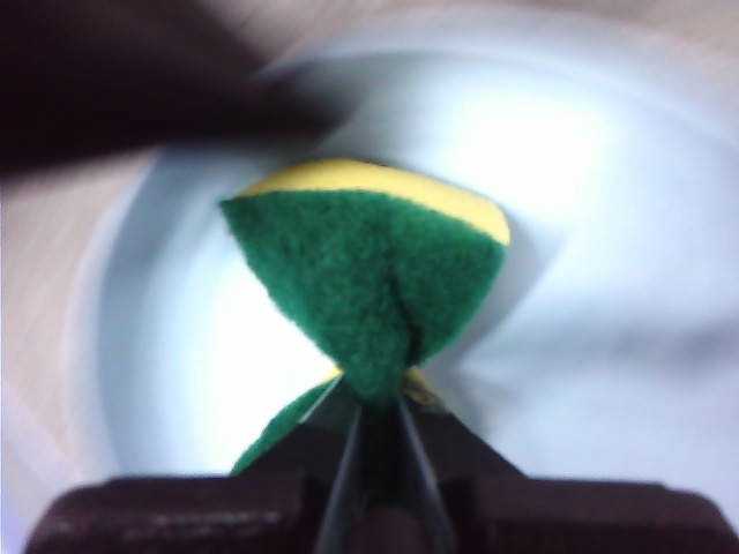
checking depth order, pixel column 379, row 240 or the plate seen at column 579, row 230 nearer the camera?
pixel column 379, row 240
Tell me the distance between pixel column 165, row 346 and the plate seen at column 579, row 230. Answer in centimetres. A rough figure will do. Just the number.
17
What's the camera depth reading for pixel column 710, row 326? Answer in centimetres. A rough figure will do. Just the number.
18
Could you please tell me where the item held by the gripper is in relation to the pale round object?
The held item is over the pale round object.
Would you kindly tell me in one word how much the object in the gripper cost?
Unknown
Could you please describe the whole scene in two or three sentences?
A dark gripper is pinching a green and yellow sponge in the middle, so that it folds between the jaws. Behind it is a blurry, pale bluish-white round surface that looks like a plate or bowl, with bright reflections on it. A dark, out-of-focus shape reaches in from the upper left, over a beige background.
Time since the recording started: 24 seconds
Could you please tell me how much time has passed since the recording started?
24 seconds
